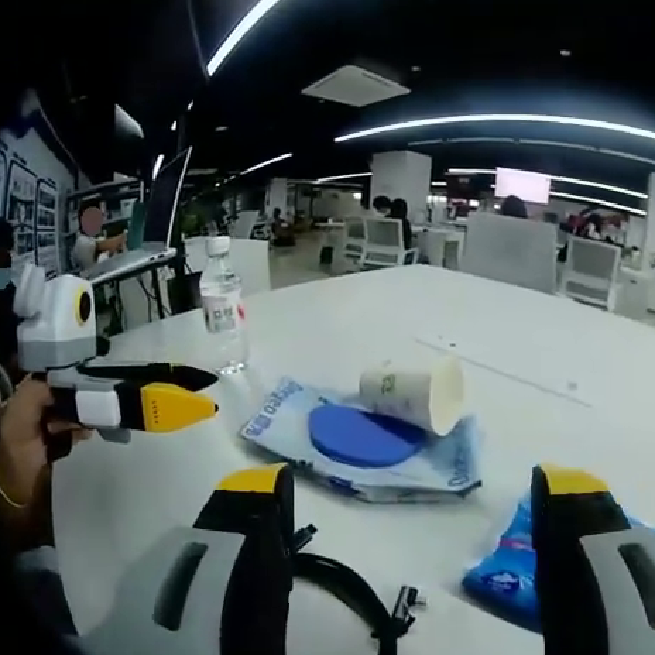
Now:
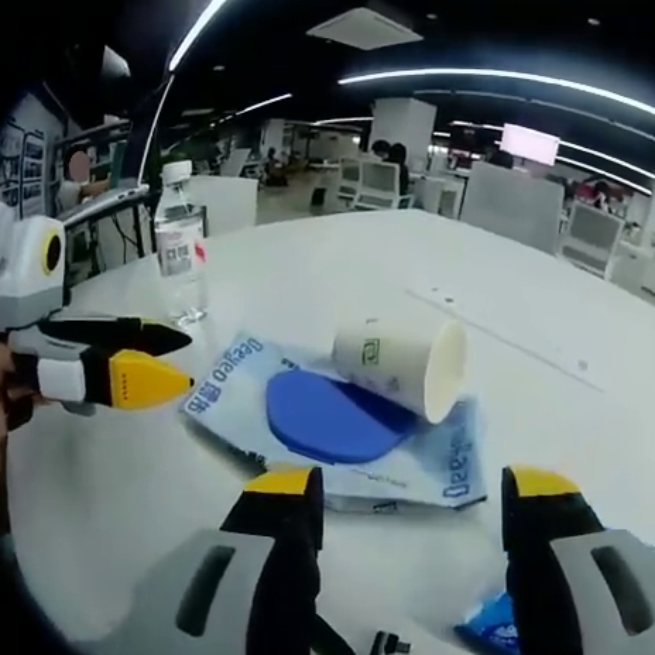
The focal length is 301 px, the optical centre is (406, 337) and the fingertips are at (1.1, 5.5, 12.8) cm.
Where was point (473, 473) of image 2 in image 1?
[471, 467]
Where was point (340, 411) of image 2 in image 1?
[369, 432]
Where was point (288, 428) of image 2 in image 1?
[329, 444]
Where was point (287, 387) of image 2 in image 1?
[325, 417]
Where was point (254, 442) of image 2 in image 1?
[303, 455]
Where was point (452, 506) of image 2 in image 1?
[456, 490]
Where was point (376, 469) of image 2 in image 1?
[398, 469]
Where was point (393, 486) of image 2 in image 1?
[410, 479]
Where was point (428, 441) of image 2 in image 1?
[437, 449]
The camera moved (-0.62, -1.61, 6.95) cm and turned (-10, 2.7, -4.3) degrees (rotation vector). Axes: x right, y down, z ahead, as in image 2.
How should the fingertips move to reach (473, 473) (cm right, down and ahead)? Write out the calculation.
Match in image 1: (471, 467)
Lens distortion: large, but it has little effect on this depth
Corrected for the turn = (471, 467) rotated by (10, -2.7, 4.3) degrees = (446, 411)
Disparity in y = 411 - 473 = -62 px
Pixels from centre = 411 - 337 = 74 px
Depth = (focal length * move down - pixels from centre * move ahead) / disparity = (301 * (-1.61) - 74 * 6.95) / (-62) = (-484.61 - 514.3) / (-62) = -998.91 / (-62) = 16.1 cm
Right of the camera ~ 3.9 cm
Down from the camera ~ 8.0 cm
Offset = (right, down, depth) - fingertips = (3.9, 8.0, 16.1) - (1.1, 5.5, 12.8) = (2.8, 2.5, 3.3) cm
If I closed now, would that point be between the fingertips? no
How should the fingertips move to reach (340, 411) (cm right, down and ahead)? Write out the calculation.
Match in image 1: (369, 432)
Lens distortion: small
Corrected for the turn = (369, 432) rotated by (10, -2.7, 4.3) degrees = (351, 374)
Disparity in y = 374 - 411 = -37 px
Pixels from centre = 374 - 337 = 37 px
Depth = (focal length * move down - pixels from centre * move ahead) / disparity = (301 * (-1.61) - 37 * 6.95) / (-37) = (-484.61 - 257.15) / (-37) = -741.76 / (-37) = 20.0 cm
Right of the camera ~ -4.6 cm
Down from the camera ~ 5.1 cm
Offset = (right, down, depth) - fingertips = (-4.6, 5.1, 20.0) - (1.1, 5.5, 12.8) = (-5.7, -0.4, 7.2) cm
If I closed now, would that point be between the fingertips? no
